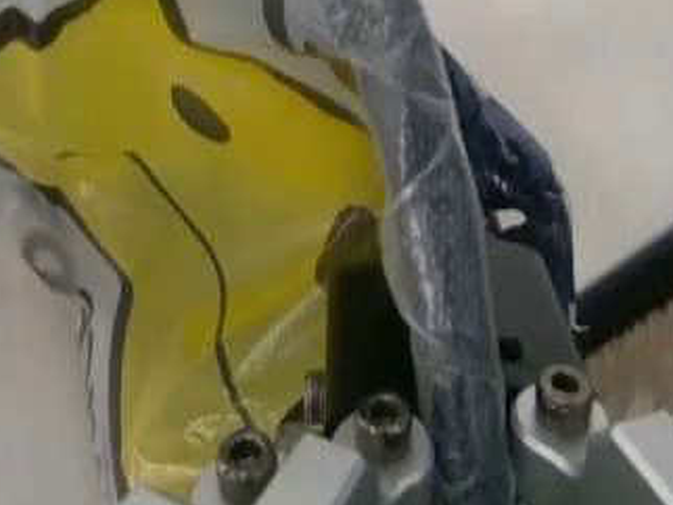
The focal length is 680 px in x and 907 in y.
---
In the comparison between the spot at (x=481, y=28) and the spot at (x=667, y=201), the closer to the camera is the spot at (x=481, y=28).
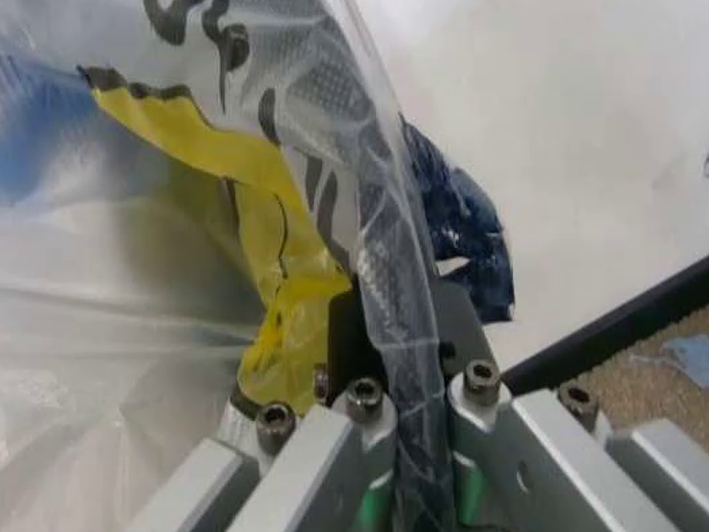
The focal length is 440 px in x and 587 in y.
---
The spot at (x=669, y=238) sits 451 millimetres from the camera.
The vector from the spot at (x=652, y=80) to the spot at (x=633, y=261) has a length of 147 millimetres.
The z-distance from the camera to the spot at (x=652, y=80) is 374 millimetres.
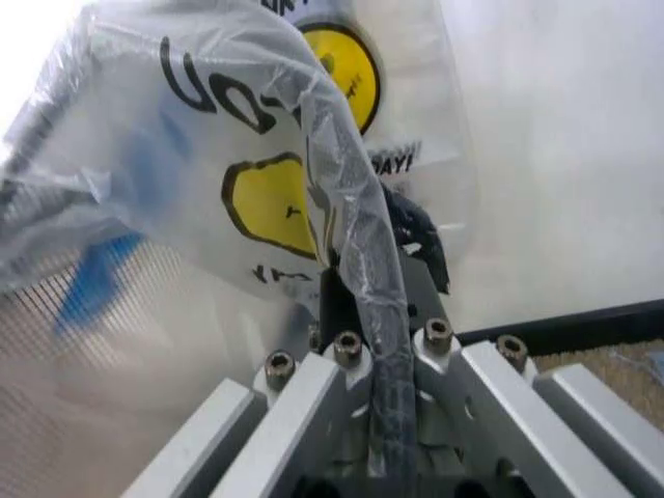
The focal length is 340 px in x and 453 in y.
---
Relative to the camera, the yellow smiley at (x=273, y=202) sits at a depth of 146 millimetres.
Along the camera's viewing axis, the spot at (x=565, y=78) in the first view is 442 millimetres out.
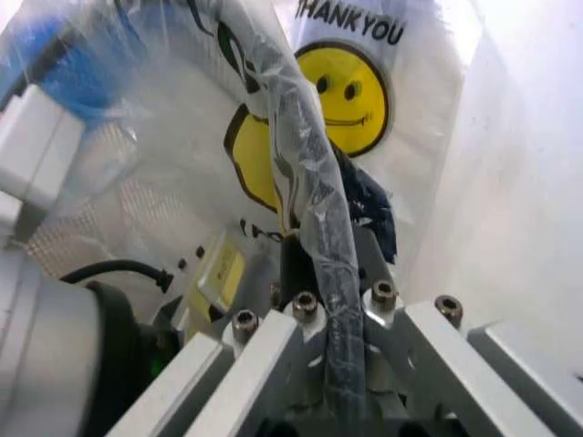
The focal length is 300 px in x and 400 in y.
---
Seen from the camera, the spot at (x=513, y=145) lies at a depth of 357 millimetres.
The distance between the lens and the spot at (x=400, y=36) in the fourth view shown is 347 millimetres.
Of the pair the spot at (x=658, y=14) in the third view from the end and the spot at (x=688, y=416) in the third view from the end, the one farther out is the spot at (x=688, y=416) in the third view from the end.
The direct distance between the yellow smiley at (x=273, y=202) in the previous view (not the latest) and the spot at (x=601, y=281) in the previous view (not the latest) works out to 461 millimetres.
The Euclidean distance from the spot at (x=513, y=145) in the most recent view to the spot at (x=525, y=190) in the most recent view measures 47 millimetres.
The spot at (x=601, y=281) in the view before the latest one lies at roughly 419 millimetres from the camera.
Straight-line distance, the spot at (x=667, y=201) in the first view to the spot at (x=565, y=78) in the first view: 124 millimetres.
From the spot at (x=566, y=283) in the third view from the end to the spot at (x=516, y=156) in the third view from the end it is 136 millimetres.
